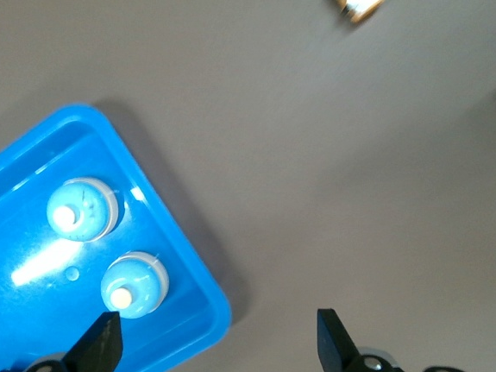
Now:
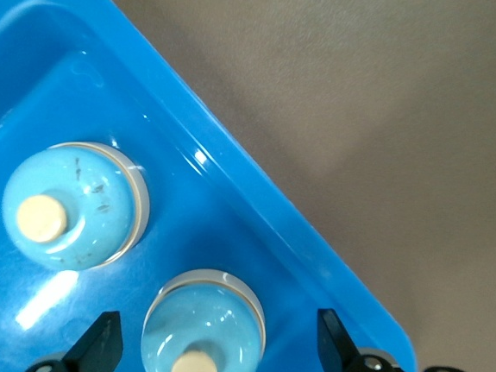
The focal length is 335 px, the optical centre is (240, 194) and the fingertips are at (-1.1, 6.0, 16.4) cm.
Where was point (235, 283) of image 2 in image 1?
[154, 261]
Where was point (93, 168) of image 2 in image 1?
[90, 196]
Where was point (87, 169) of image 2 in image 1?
[87, 196]
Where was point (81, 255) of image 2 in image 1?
[79, 235]
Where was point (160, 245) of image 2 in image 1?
[121, 235]
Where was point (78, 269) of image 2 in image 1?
[77, 241]
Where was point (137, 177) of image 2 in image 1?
[112, 198]
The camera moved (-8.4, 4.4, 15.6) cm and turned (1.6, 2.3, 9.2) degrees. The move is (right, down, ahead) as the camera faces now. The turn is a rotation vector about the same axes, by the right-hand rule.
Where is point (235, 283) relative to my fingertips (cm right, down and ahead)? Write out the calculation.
Same point in image 1: (154, 261)
Lens distortion: small
With the camera's turn undone = (154, 261) rotated by (-1.6, -2.3, -9.2) degrees = (152, 286)
Shift in x = 152 - 235 = -83 px
Pixels from centre = 152 - 240 = -88 px
Depth = (focal length * move right - pixels from centre * move ahead) / shift = (335 * (-8.4) - (-88) * 15.6) / (-83) = (-2814 - (-1372.8)) / (-83) = -1441.2 / (-83) = 17.4 cm
Right of the camera = (x - centre x) * depth / focal length = (235 - 240) * 17.4 / 335 = -0.3 cm
Down from the camera = (y - centre y) * depth / focal length = (283 - 194) * 17.4 / 335 = 4.6 cm
From the fingertips = (right, down, depth) - fingertips = (-0.3, 4.6, 17.4) - (-1.1, 6.0, 16.4) = (0.8, -1.4, 1.0) cm
Between the fingers? maybe
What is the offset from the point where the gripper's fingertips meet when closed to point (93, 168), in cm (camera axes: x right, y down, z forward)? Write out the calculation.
Same point in image 1: (90, 196)
Lens distortion: small
With the camera's turn undone = (90, 196) rotated by (-1.6, -2.3, -9.2) degrees = (76, 231)
Shift in y = 231 - 168 = 63 px
Pixels from centre = 231 - 194 = 37 px
Depth = (focal length * move down - pixels from centre * move ahead) / shift = (335 * 4.4 - 37 * 15.6) / 63 = (1474 - 577.2) / 63 = 896.8 / 63 = 14.2 cm
Right of the camera = (x - centre x) * depth / focal length = (93 - 240) * 14.2 / 335 = -6.2 cm
Down from the camera = (y - centre y) * depth / focal length = (168 - 194) * 14.2 / 335 = -1.1 cm
From the fingertips = (right, down, depth) - fingertips = (-6.2, -1.1, 14.2) - (-1.1, 6.0, 16.4) = (-5.1, -7.1, -2.2) cm
Between the fingers? no
